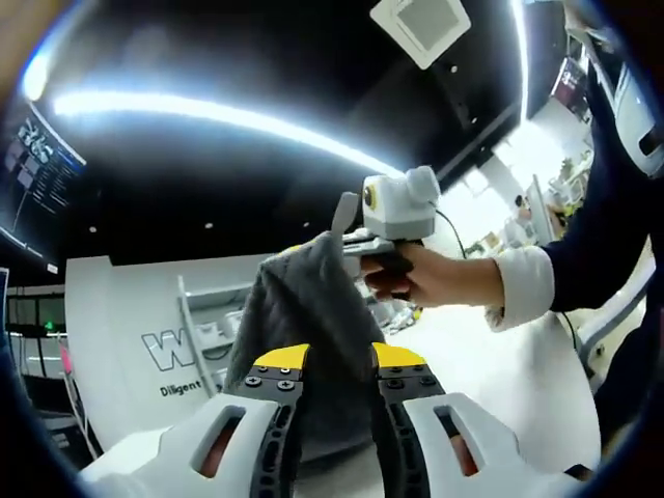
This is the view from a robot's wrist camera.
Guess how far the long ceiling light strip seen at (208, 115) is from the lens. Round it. 1.21 m
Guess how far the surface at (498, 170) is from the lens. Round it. 4.17 m
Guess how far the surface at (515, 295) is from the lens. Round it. 0.17 m
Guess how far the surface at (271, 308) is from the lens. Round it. 0.20 m
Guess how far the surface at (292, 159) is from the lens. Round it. 2.49 m
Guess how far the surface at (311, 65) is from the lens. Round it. 1.62 m
